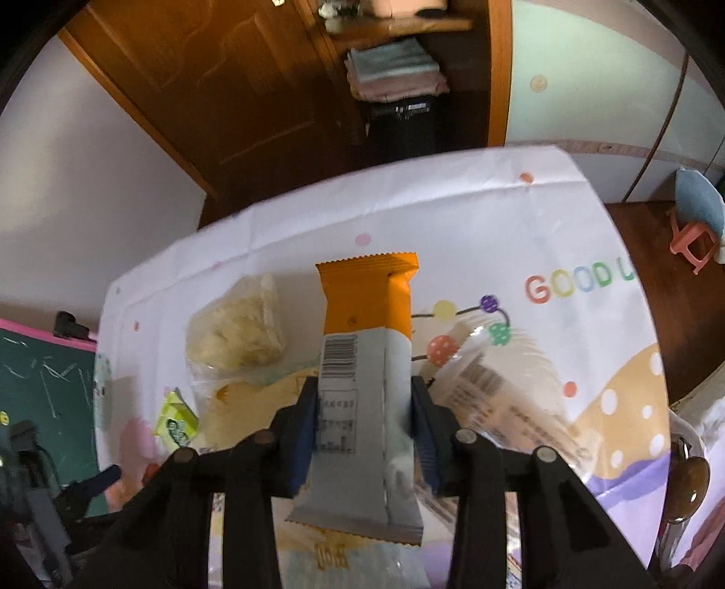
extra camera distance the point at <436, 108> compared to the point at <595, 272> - 0.510 metres.
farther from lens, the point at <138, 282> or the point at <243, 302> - The point at <138, 282>.
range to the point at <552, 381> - 0.140 metres.
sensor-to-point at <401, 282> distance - 0.125 metres.
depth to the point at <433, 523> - 0.131 metres.
